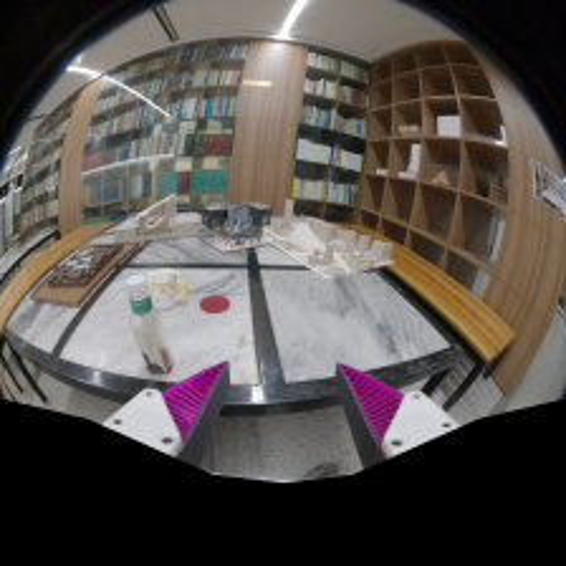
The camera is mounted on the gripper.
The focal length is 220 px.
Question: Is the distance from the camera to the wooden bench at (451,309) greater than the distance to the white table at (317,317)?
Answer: Yes

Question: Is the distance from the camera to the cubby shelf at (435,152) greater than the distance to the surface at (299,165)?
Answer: No

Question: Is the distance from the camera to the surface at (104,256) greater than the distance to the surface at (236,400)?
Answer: Yes

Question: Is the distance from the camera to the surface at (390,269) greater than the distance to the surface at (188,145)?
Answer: No

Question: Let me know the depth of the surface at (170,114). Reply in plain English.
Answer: I'd say 1.77 meters.

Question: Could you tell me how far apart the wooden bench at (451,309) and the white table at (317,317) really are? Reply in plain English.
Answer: Roughly 0.82 meters.

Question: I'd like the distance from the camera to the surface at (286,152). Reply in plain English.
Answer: I'd estimate 2.26 meters.

